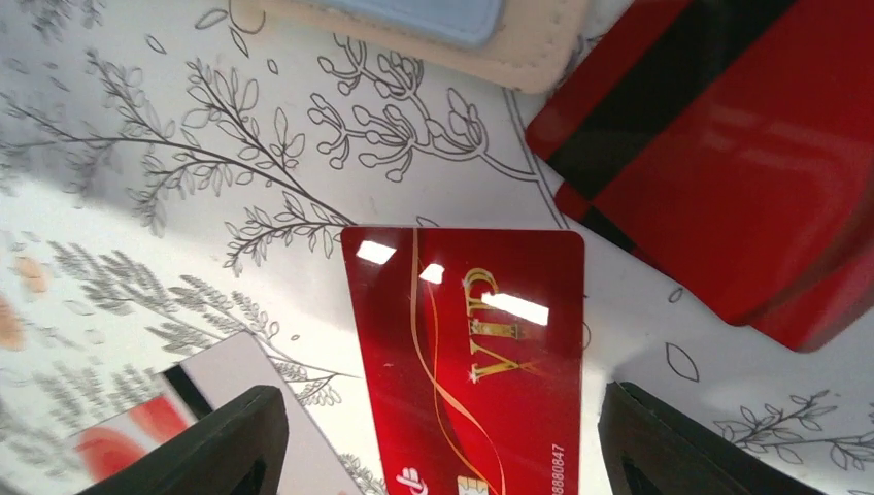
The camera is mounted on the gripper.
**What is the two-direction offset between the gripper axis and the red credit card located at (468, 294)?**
0.2 inches right and 0.8 inches up

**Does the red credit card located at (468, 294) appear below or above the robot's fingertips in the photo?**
above

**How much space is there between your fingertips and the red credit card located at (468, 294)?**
1.0 inches

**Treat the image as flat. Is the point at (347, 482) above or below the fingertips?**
below

